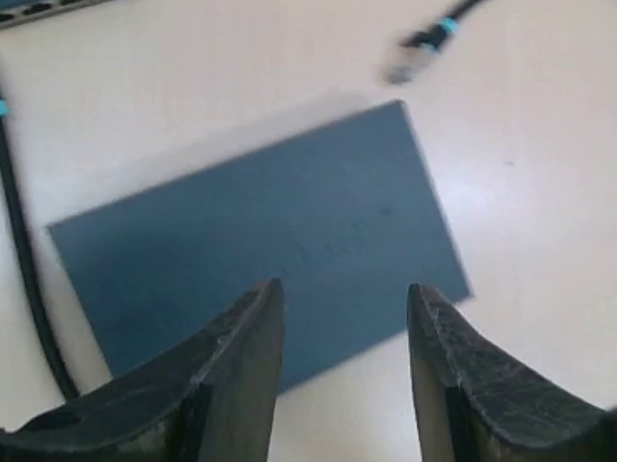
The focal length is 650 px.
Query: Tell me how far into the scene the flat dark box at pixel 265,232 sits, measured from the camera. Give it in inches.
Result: 10.8 in.
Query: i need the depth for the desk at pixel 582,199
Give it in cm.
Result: 35.5 cm from the camera.
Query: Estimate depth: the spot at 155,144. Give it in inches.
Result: Depth: 11.3 in.
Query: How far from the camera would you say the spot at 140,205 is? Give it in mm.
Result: Depth: 260 mm.
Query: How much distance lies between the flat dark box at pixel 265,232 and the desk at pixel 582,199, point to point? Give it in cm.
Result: ~19.1 cm
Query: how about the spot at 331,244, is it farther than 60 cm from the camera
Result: no
